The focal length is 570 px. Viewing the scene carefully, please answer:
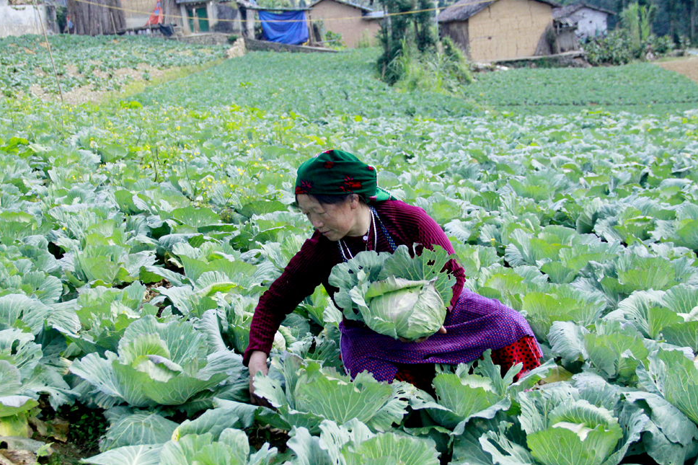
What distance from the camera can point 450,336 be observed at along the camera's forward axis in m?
2.09

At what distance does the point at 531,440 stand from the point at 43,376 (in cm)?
168

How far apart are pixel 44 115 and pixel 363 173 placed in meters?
8.41

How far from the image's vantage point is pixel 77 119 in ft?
28.6

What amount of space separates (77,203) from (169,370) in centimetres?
257

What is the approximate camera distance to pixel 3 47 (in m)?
24.7

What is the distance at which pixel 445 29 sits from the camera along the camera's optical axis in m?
36.3

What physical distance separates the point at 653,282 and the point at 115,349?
254 centimetres

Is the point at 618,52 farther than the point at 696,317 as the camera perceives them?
Yes

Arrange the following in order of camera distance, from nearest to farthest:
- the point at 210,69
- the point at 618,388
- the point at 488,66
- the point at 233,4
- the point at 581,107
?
the point at 618,388, the point at 581,107, the point at 210,69, the point at 488,66, the point at 233,4

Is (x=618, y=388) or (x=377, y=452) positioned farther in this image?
(x=618, y=388)

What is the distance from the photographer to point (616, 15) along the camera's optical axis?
45748mm

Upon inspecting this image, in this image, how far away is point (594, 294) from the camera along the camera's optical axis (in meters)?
2.83

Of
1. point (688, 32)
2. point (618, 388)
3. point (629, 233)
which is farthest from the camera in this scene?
point (688, 32)

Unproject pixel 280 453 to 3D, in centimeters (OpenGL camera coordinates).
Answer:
(-23, -75, -192)

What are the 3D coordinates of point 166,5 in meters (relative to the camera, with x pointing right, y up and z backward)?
(-11.55, 14.33, -36.27)

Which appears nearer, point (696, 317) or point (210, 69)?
point (696, 317)

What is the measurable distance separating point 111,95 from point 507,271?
1593cm

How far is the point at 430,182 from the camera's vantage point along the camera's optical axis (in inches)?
211

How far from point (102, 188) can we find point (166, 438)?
3.56m

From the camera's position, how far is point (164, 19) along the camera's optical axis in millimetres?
36247

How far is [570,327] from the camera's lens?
7.77ft

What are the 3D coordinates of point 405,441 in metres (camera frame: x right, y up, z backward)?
(0.15, -0.57, -1.55)
